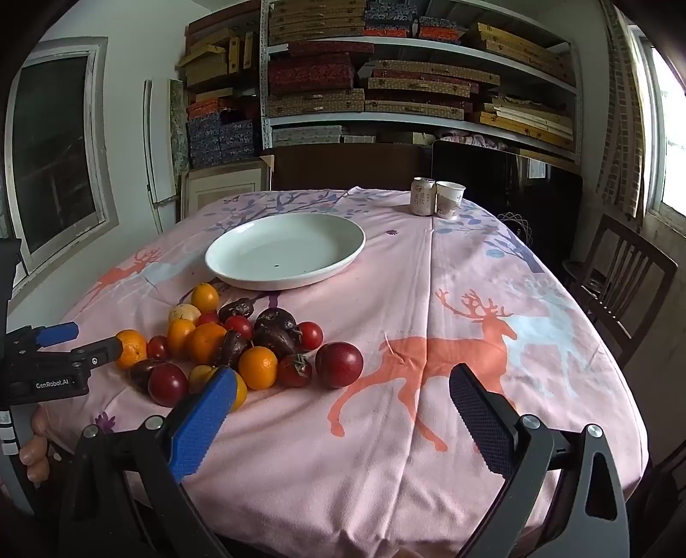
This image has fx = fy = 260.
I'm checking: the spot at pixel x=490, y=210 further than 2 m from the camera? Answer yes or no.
No.
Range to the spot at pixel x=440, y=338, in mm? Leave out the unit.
262
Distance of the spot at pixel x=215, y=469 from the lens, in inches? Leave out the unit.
5.4
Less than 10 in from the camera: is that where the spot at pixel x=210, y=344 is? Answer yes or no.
Yes.
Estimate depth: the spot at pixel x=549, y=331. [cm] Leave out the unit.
25.3
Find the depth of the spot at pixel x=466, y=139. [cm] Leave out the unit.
115.3
